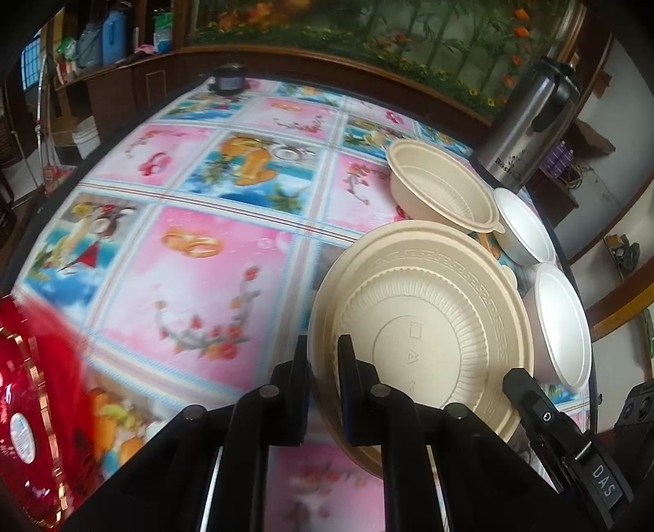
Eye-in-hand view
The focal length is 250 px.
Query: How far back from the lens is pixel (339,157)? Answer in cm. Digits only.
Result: 27.8
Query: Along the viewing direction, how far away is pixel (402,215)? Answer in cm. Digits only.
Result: 24.7
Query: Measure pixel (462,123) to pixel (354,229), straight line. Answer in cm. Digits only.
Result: 118.8
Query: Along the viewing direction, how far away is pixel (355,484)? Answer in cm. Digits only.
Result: 11.7
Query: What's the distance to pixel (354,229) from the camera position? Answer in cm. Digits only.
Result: 22.1
